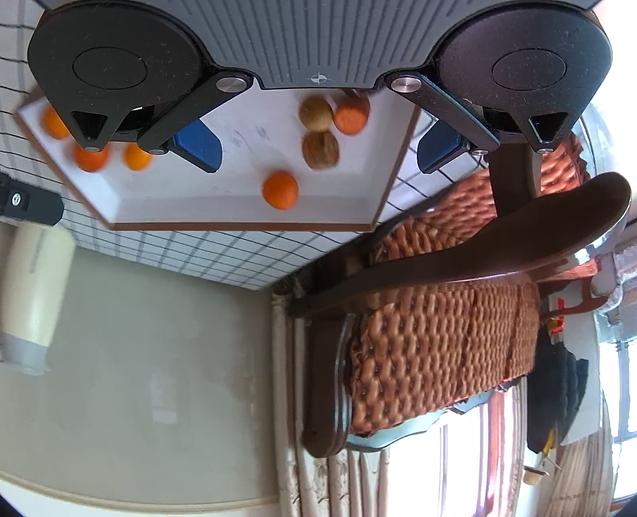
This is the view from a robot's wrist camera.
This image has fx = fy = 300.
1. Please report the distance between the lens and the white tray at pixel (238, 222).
32.6 cm
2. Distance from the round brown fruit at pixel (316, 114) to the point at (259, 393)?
63.6 cm
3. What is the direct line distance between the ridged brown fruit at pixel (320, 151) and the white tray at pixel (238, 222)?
13.5 cm
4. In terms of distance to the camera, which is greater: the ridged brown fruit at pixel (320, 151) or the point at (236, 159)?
the point at (236, 159)
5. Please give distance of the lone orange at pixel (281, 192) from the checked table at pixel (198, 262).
32.6 cm
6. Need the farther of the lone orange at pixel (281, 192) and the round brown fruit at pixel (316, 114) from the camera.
the lone orange
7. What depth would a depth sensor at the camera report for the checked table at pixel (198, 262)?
53.5 cm
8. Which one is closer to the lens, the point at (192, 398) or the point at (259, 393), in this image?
the point at (192, 398)
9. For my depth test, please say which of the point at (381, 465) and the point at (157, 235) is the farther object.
the point at (381, 465)
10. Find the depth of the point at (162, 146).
9.1 cm
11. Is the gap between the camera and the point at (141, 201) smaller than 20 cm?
no
